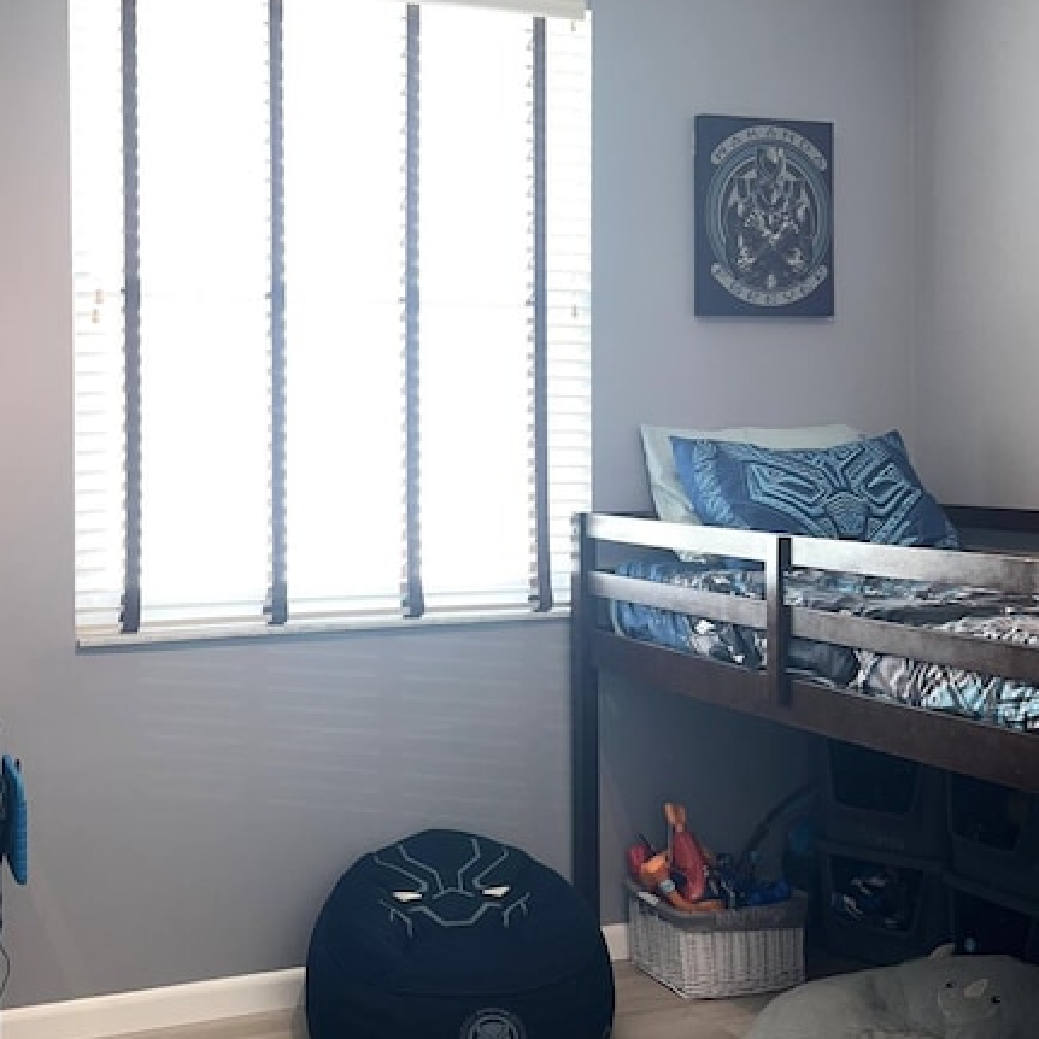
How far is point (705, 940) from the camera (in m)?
3.40
